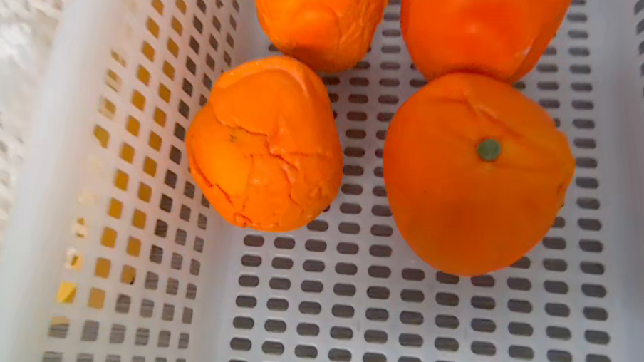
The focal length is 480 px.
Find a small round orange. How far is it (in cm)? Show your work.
Position in the image: (263, 142)
Edges: (189, 165), (336, 130)
Span in pixels = sqrt((336 - 189)^2 + (165 - 130)^2) = 151 px
Real span: about 6.4 cm
Depth = focal length * real span / span in pixels = 480 * 6.4 / 151 = 20.3 cm
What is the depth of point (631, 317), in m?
0.21
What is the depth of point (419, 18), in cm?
20.5
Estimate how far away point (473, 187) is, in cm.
17.0
